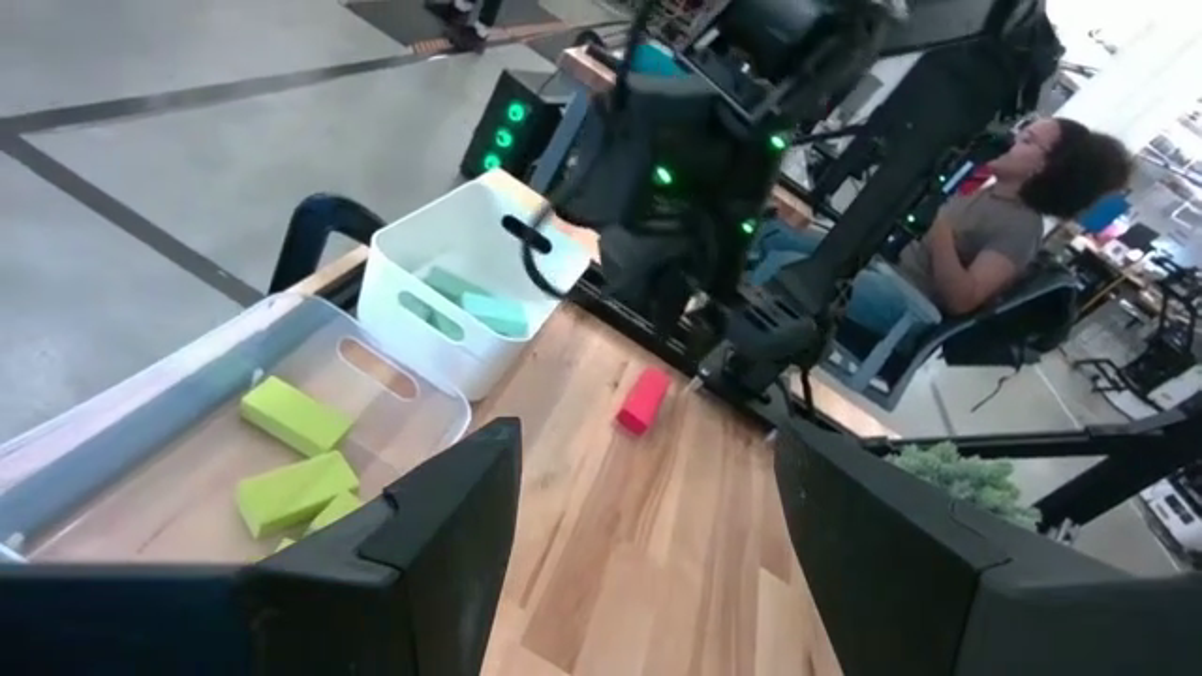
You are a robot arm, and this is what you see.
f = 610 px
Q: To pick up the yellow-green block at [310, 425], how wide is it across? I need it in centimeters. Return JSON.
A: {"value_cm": 3.2}
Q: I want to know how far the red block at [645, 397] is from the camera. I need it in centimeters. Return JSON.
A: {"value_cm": 59.0}
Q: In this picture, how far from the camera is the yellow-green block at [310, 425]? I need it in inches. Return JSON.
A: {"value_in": 14.8}
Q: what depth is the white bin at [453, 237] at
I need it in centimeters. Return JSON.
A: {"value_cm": 57.4}
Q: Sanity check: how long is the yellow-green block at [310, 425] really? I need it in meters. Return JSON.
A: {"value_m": 0.062}
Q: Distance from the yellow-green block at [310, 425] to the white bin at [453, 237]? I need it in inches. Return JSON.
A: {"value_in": 9.9}
